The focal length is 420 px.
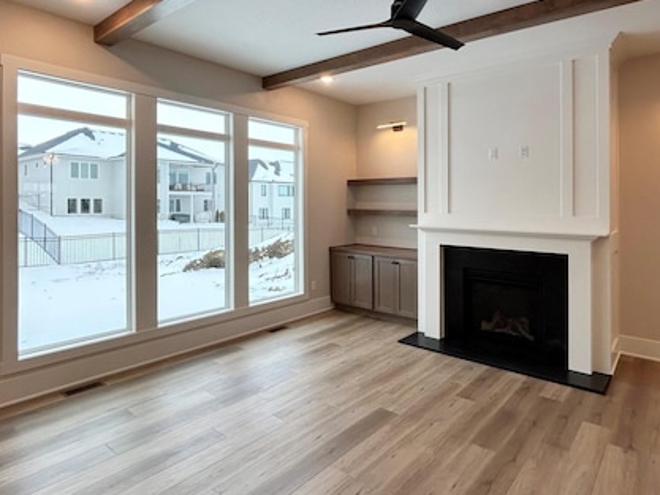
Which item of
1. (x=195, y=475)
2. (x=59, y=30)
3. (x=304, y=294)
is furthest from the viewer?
(x=304, y=294)

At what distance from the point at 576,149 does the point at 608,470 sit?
2.48 metres

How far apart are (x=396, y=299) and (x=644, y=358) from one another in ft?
8.52

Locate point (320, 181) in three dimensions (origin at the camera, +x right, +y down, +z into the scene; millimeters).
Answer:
(-109, -932, 5705)

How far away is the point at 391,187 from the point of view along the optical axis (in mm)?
5874

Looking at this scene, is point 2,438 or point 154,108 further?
point 154,108

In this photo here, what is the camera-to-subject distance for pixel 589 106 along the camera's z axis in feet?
11.2

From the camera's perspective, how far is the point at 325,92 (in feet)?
18.0

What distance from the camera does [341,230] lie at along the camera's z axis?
19.9ft

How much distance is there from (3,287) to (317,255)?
10.7 ft

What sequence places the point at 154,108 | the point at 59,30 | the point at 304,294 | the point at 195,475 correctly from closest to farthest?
the point at 195,475, the point at 59,30, the point at 154,108, the point at 304,294

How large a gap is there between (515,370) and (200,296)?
3.19 m

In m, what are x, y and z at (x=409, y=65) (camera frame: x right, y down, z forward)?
(0.85, -1.96, 4.29)

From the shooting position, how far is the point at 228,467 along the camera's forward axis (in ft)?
8.49

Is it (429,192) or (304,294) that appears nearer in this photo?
(429,192)

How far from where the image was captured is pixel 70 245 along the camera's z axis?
12.4 feet

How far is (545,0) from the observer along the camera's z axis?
274 centimetres

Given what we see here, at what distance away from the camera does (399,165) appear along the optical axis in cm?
572

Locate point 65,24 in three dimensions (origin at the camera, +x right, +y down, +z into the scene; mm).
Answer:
(-2129, -1827, 3427)

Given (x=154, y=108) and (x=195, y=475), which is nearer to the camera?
(x=195, y=475)

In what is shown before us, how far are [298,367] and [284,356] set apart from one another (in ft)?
1.08

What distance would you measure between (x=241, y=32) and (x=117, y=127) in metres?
1.41

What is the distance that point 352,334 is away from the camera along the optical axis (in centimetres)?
493
